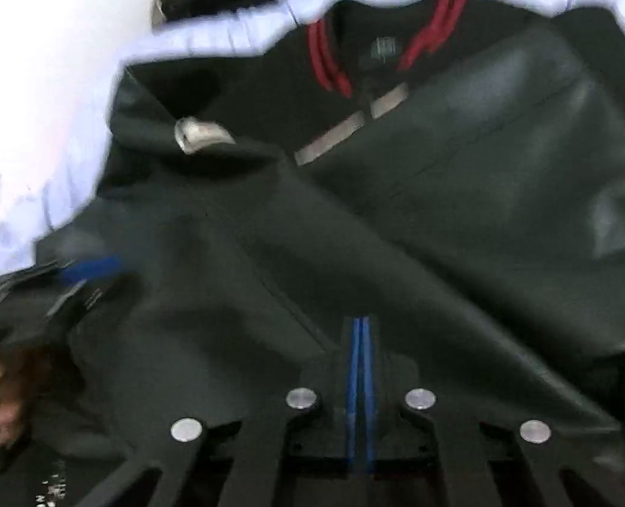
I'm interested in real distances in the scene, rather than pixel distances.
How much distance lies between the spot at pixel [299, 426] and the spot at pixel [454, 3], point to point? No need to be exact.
346mm
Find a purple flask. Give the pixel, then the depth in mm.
not visible
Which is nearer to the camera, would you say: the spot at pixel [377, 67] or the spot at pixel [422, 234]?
the spot at pixel [422, 234]
